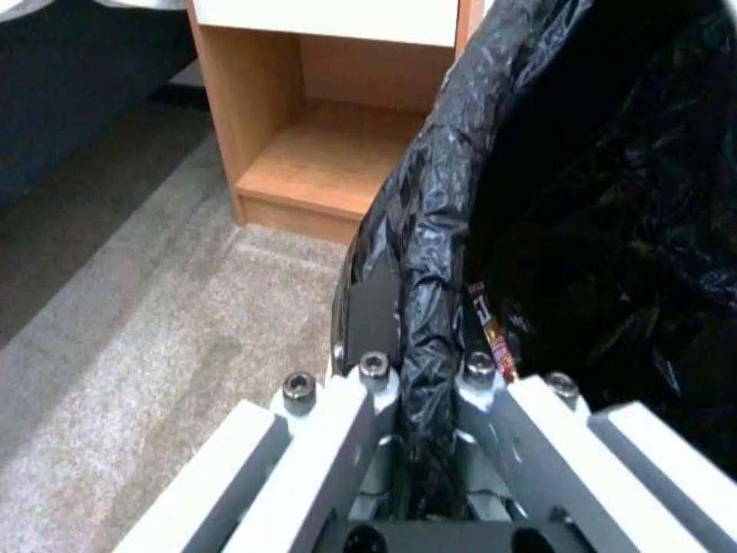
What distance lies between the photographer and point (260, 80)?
0.689 meters

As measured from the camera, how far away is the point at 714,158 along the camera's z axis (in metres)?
0.169

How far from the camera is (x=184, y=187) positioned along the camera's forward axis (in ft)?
2.610

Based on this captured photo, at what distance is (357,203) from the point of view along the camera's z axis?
62.8 centimetres

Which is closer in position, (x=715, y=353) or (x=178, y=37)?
(x=715, y=353)

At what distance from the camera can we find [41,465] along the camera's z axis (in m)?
0.454

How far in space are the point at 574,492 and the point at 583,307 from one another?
177mm

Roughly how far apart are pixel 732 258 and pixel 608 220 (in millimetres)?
51

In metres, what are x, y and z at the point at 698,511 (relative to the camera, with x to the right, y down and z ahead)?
(0.054, 0.029, 0.060)

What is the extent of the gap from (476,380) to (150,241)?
74.1cm

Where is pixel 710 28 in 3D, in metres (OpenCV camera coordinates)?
(0.137, -0.074, 0.147)

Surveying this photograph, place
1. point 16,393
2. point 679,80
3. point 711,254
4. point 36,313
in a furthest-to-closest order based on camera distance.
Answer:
point 36,313 > point 16,393 > point 711,254 > point 679,80

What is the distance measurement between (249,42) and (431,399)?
2.219 feet

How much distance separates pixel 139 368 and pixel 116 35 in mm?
362

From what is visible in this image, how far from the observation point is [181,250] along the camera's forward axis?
2.224 feet

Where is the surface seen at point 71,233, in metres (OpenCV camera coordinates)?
(-0.572, -0.062, 0.715)

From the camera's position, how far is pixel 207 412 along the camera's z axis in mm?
490

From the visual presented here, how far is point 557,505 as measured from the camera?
0.232 ft

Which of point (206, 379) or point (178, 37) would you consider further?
point (178, 37)

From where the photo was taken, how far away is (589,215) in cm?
20.0

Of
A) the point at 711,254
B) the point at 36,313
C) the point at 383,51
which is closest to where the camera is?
the point at 711,254

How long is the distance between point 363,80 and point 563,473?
82.9cm

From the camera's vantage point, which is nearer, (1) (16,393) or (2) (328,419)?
(2) (328,419)
